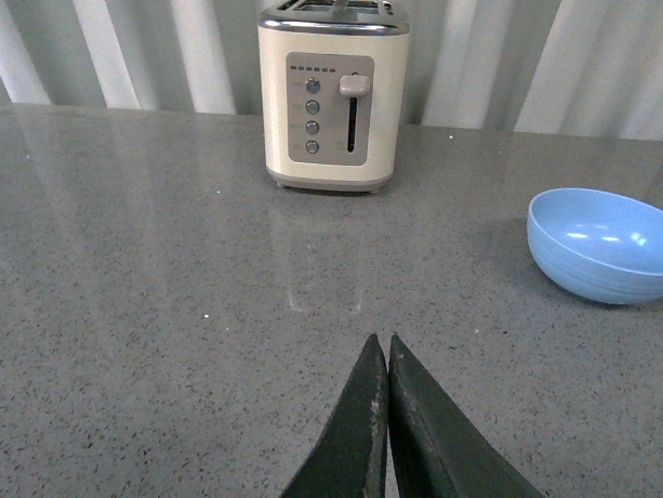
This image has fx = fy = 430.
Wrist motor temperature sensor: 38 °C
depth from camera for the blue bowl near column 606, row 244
40.1cm
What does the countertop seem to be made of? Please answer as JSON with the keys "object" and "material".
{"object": "countertop", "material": "speckled stone or a stone-like material"}
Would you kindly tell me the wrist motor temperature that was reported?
38 °C
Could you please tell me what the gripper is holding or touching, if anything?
The gripper doesn't appear to be holding or touching anything.
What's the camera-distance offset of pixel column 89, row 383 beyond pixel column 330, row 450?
21.1cm
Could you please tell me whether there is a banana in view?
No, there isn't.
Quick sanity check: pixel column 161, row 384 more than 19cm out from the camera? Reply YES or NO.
YES
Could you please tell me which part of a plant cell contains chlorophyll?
The chloroplasts
